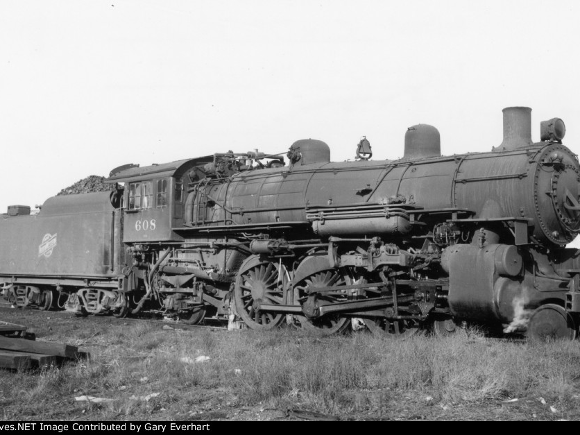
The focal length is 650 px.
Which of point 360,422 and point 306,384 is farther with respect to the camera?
point 306,384

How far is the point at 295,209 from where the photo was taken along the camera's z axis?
12548 mm

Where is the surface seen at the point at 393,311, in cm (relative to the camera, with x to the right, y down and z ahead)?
(171, 157, 1077)

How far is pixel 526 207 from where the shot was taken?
33.3 feet

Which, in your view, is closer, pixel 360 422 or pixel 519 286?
pixel 360 422

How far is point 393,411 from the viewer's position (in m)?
6.02

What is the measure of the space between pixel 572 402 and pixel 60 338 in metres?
8.98

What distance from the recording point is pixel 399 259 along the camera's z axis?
10500 millimetres

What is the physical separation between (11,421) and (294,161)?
9093 millimetres

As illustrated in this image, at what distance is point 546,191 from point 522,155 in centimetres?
71

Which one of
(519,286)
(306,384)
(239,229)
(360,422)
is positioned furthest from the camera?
(239,229)

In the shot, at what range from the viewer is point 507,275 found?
9638 millimetres

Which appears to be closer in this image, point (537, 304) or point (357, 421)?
point (357, 421)

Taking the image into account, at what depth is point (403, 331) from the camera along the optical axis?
442 inches

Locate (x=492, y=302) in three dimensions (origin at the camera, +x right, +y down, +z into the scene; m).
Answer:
(2.98, 1.25, 9.52)

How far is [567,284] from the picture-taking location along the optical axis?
1049cm

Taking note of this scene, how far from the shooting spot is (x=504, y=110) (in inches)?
446

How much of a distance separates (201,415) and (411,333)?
5405 mm

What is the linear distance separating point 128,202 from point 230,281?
4064 millimetres

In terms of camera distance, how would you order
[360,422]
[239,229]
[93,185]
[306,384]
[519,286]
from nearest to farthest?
[360,422]
[306,384]
[519,286]
[239,229]
[93,185]

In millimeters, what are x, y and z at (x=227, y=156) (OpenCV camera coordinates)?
(-1472, -1446, 15300)

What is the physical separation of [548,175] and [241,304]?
640cm

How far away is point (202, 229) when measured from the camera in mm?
14086
